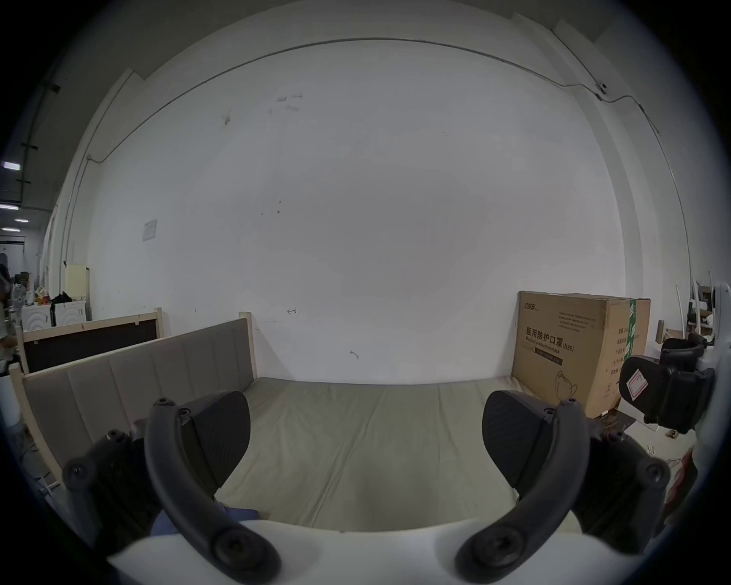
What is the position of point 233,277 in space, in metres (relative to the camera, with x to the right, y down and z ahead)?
(-0.767, -0.094, 1.102)

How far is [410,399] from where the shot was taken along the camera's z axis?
0.909 meters

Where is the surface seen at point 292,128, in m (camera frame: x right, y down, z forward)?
(-0.458, -1.036, 1.047)

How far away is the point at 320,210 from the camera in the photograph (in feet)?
3.498

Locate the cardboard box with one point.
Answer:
(573, 347)

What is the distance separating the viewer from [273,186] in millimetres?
1068

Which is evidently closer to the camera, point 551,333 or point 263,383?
point 551,333

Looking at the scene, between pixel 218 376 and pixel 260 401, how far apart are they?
0.225 meters

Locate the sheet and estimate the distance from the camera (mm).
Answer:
(364,442), 618 mm

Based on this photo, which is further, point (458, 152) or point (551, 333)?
point (458, 152)

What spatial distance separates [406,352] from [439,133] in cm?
127.5

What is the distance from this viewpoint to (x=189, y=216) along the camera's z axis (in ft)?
3.568

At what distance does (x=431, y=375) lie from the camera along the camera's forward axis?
107.5 centimetres

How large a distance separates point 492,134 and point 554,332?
120.9 centimetres

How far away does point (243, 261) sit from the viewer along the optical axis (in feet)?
3.595

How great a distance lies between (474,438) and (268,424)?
2.464 feet

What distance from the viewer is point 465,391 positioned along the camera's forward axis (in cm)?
92.8

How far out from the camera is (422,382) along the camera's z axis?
107.8 centimetres

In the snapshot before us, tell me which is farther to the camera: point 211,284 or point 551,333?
point 211,284
